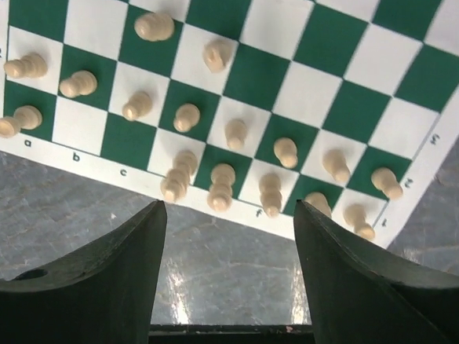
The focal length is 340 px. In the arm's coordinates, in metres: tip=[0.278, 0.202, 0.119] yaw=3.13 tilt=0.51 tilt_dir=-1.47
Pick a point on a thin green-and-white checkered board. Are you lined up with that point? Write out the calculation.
Thin green-and-white checkered board: at (366, 68)
Going straight down, the gripper lands at: (237, 152)
Gap right in the image ≈ 0.084 m
Gap up in the image ≈ 0.050 m
Image right, in the arm's axes = (cos(yaw), sin(yaw)) = (cos(3.13), sin(3.13)) = (-1.000, 0.012)
Image up, in the arm's axes = (-sin(yaw), cos(yaw)) = (-0.012, -1.000)
Move = gap right × image right + gap up × image up = 0.084 × (-1.000, 0.012) + 0.050 × (-0.012, -1.000) = (-0.085, -0.049) m
Goal = tip + move = (0.278, 0.202) + (-0.085, -0.049) = (0.193, 0.153) m
Length of the move = √((-0.085)² + (-0.049)²) = 0.098 m
Lined up (within 0.02 m)? 0.098 ≥ 0.02, so no
